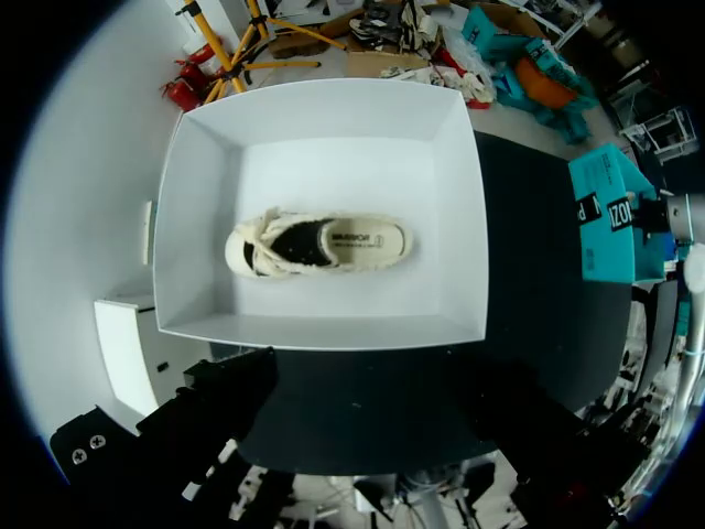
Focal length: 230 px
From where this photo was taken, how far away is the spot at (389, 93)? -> Close to 22.5 cm.
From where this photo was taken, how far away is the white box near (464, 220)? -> Close to 25.1 cm.
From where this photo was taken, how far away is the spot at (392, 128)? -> Close to 31.3 cm.
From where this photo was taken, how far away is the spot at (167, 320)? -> Close to 22.0 cm.
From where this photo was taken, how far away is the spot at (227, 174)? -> Close to 33.5 cm.
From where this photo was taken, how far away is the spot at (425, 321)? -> Close to 30.8 cm.
